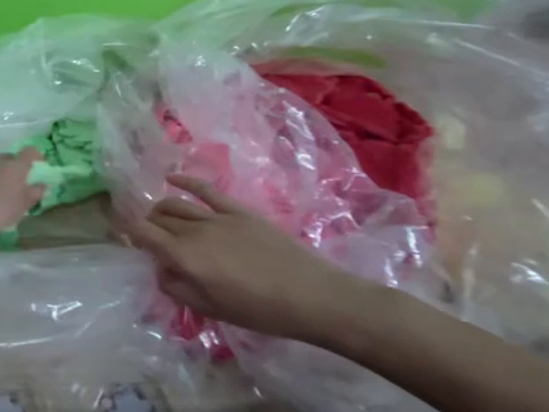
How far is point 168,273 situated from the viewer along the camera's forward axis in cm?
27.8

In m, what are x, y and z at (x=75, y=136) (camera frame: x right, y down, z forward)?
(-0.173, -0.079, 0.398)

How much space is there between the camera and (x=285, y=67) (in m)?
0.482

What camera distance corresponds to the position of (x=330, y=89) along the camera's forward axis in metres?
0.482

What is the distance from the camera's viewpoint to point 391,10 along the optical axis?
34.6 centimetres

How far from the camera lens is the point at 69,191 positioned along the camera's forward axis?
1.254 feet

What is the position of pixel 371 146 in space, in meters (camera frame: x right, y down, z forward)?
(0.076, -0.067, 0.448)

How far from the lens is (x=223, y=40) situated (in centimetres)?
29.1

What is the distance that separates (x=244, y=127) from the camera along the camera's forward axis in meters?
0.318

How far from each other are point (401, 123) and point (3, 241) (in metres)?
0.389

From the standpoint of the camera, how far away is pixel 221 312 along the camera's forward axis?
26.7cm

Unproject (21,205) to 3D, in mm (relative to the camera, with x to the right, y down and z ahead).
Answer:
(-169, 13, 291)

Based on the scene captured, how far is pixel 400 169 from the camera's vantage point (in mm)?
451
